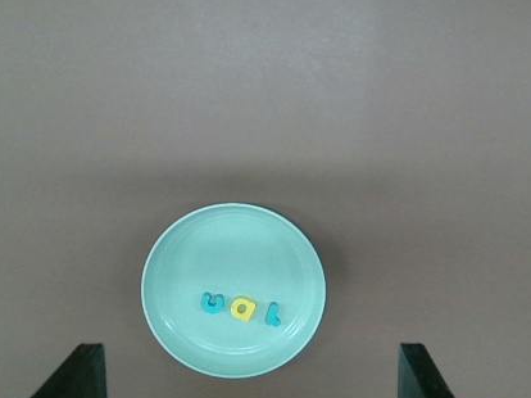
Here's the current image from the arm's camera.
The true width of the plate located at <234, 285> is 7.8 in.
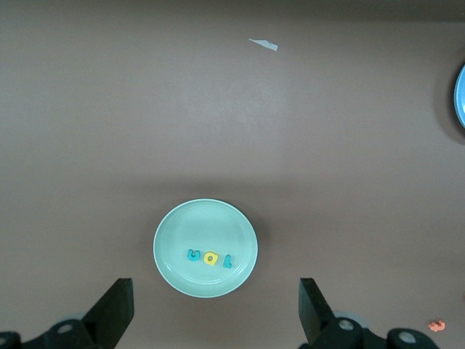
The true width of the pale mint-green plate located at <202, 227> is 7.7 in.
